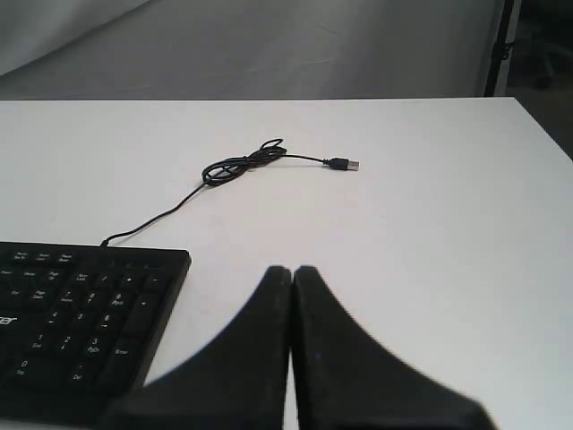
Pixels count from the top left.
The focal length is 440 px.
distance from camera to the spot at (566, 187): 456 mm
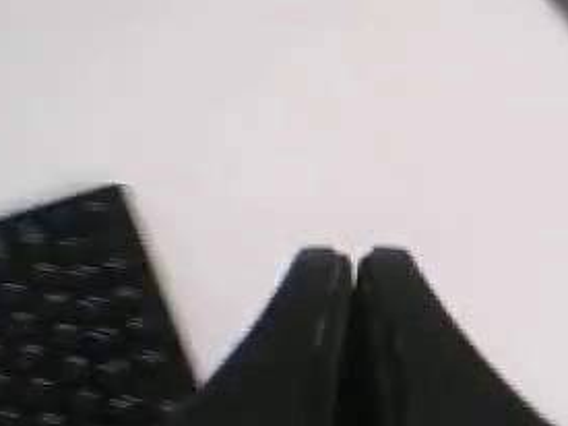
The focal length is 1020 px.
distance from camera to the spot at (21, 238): 584 mm
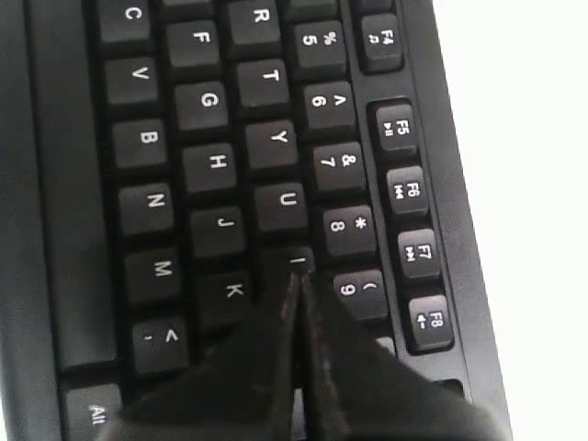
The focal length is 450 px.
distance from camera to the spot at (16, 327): 128 mm
